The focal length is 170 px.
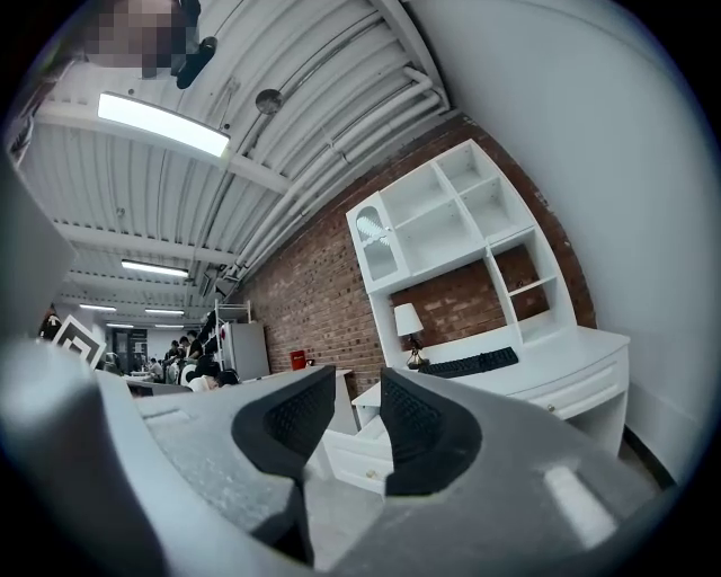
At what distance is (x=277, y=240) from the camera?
216.3 centimetres

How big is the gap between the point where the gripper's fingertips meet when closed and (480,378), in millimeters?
652

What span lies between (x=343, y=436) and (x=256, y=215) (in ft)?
8.72

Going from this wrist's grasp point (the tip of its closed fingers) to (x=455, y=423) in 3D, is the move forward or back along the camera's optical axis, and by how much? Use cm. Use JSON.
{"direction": "back", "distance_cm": 5.7}

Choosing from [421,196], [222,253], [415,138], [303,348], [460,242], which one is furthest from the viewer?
[222,253]

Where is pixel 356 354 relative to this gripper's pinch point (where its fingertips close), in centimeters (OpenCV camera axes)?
(2.0, 55.5, 132.7)

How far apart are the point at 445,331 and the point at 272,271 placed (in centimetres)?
241.6

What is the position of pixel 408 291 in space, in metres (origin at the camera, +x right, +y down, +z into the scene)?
(0.393, 0.045, 1.223)

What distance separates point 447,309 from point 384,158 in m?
1.52

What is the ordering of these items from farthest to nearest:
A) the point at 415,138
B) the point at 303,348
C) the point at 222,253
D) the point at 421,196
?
the point at 222,253 → the point at 303,348 → the point at 415,138 → the point at 421,196

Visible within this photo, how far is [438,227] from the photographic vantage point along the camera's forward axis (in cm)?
105.2

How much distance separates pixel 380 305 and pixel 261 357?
204.9cm

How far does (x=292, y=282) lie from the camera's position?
210.2cm

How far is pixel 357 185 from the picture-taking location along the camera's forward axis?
5.343 ft

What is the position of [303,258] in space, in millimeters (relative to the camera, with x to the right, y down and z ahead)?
(-626, -324, 2013)

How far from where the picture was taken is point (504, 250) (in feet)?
2.49

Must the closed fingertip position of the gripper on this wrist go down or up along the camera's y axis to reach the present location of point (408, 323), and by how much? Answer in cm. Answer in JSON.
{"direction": "down", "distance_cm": 16.8}

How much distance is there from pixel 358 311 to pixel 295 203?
1428mm

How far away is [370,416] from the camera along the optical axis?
0.66 meters

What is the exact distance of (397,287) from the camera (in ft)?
3.61

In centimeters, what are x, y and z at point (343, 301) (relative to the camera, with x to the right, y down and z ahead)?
(-11.3, 15.2, 158.1)

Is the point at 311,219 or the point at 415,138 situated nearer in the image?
the point at 415,138

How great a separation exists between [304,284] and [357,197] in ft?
3.68

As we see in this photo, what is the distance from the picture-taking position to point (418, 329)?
0.92 meters

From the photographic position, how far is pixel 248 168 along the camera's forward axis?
1338mm

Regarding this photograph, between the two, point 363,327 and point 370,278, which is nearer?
point 370,278

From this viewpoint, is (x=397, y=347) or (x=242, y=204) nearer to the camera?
(x=397, y=347)
